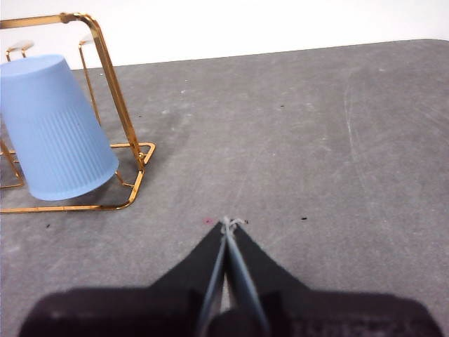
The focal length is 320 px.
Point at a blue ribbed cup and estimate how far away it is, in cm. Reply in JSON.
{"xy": [67, 159], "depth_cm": 26.4}
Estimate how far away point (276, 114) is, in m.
0.46
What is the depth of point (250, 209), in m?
0.30
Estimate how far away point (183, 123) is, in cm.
46.4
